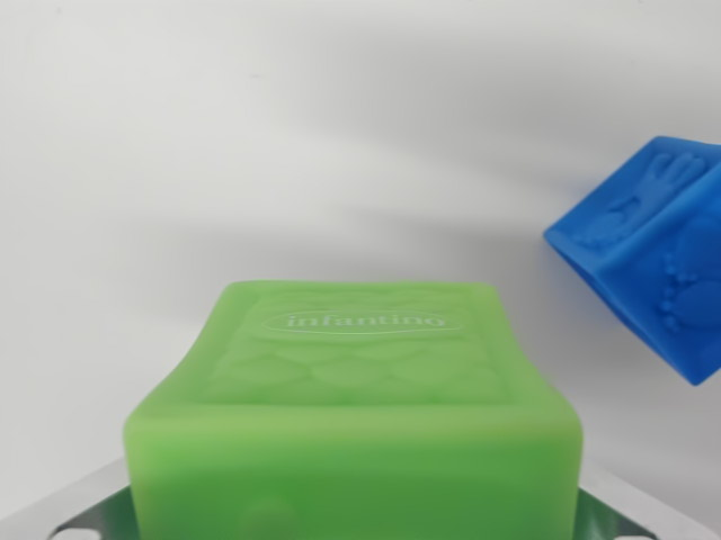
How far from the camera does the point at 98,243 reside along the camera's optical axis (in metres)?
0.219

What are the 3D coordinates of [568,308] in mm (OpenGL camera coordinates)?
(79, -15, -228)

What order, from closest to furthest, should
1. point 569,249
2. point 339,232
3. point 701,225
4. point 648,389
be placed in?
point 701,225
point 569,249
point 339,232
point 648,389

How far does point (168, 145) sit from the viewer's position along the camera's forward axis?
209 mm

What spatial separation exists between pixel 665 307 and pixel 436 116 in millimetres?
100

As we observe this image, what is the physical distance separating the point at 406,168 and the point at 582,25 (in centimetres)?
7.8

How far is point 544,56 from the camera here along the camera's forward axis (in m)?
0.202

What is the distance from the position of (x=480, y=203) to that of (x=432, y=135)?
0.103 ft

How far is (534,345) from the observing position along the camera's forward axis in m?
0.233

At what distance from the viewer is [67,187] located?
21.3 centimetres

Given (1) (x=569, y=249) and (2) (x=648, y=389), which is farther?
(2) (x=648, y=389)

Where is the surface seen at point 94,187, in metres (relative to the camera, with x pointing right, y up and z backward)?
(-0.102, 0.031, -0.213)

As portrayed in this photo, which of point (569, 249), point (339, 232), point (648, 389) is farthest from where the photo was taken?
point (648, 389)

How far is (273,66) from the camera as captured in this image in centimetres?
20.2

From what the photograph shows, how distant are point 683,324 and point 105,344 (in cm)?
21.0

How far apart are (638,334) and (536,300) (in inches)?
1.57

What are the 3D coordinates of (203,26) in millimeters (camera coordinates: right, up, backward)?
(-57, 85, -198)

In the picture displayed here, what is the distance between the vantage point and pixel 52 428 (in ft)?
0.792

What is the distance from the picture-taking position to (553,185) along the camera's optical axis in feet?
0.704

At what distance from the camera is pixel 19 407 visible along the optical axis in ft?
0.783

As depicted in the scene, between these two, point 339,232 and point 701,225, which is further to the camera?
point 339,232

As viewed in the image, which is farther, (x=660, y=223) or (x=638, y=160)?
(x=638, y=160)

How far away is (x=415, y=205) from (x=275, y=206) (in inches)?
2.08
